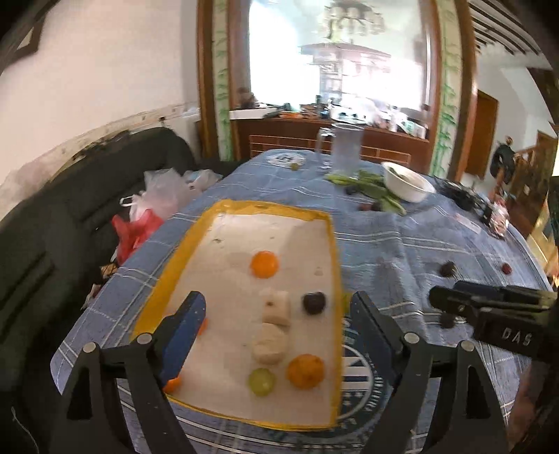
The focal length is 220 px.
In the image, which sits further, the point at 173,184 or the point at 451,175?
the point at 451,175

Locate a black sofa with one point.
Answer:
(52, 217)

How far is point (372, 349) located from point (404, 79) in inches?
59.37

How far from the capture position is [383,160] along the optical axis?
1.061m

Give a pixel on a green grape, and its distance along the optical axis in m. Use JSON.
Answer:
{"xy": [260, 381], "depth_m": 0.151}

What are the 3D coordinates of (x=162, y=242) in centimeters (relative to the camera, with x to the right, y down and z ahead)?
(-18.9, 1.2, 31.7)

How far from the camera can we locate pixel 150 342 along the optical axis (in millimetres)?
65

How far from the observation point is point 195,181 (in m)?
0.944

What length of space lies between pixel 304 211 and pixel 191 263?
0.189 metres

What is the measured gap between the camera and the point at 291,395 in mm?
154

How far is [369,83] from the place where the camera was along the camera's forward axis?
97.5 cm

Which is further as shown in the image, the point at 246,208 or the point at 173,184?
the point at 173,184

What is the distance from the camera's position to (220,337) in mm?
202

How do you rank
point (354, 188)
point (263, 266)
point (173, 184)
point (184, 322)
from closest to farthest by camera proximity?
point (184, 322) < point (263, 266) < point (354, 188) < point (173, 184)

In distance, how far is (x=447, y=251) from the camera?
0.305 metres

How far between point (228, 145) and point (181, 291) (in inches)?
58.61

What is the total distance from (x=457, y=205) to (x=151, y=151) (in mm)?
1375

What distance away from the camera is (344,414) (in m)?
0.134

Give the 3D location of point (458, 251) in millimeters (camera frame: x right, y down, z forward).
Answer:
(343, 31, 303)

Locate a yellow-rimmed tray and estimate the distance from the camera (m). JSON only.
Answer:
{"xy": [174, 265], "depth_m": 0.237}

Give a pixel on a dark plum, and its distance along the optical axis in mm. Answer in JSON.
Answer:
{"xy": [314, 302], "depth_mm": 221}
